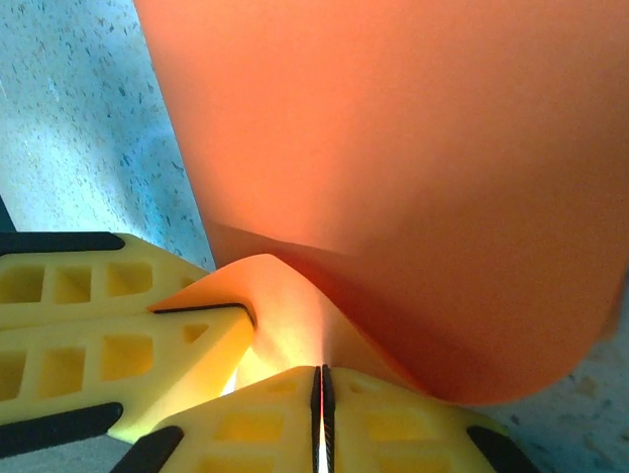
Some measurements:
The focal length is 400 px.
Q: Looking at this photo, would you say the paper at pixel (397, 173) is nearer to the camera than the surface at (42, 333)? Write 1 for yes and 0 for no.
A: 1
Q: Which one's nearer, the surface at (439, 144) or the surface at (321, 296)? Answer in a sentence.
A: That's the surface at (439, 144).
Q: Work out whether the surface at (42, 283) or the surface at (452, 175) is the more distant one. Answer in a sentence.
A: It would be the surface at (42, 283).
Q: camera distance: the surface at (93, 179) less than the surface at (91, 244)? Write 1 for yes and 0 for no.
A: 0
